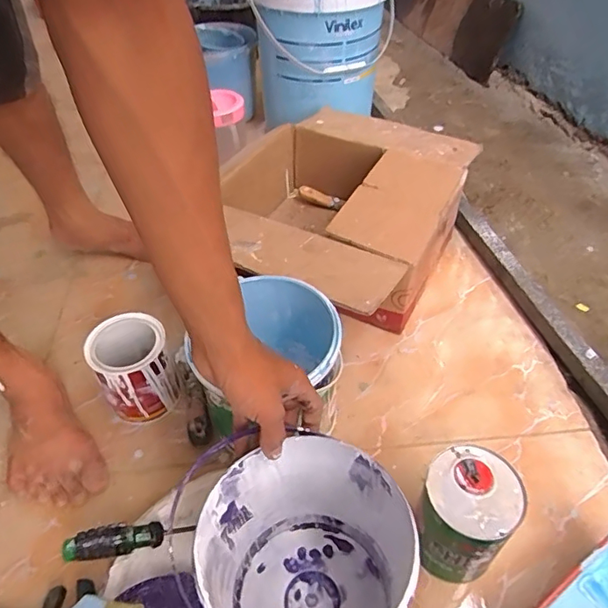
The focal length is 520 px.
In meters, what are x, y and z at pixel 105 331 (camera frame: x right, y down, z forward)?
(-0.273, 0.038, 0.717)

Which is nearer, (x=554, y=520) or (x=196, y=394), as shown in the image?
(x=554, y=520)

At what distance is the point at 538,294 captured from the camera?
880mm

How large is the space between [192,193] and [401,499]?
0.317 m

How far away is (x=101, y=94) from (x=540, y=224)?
0.990m

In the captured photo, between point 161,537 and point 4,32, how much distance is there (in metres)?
0.624

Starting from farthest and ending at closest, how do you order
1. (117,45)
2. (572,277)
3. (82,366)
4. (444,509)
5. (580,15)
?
1. (580,15)
2. (572,277)
3. (82,366)
4. (444,509)
5. (117,45)

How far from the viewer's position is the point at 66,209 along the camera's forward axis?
2.958ft

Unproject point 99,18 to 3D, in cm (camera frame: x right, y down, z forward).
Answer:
(-11.8, -16.4, 29.9)

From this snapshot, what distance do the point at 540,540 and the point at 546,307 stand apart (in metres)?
0.377

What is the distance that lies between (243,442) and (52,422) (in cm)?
34.4

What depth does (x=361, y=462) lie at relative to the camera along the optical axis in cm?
49.5

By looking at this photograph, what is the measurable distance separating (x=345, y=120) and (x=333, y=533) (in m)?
0.808

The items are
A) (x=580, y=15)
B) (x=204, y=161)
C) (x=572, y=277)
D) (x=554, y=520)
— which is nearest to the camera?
(x=204, y=161)

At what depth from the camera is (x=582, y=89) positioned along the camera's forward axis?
4.316 ft

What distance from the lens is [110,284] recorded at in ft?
3.189

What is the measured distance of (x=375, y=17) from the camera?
114.6 cm

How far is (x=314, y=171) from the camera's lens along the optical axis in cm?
107.5

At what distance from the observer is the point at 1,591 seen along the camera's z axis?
23.67 inches

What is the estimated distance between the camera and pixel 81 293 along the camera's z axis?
952 mm

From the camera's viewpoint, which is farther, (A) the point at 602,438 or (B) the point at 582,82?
(B) the point at 582,82

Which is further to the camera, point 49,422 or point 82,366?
point 82,366

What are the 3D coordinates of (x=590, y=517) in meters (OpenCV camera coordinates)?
(0.355, 0.264, 0.644)
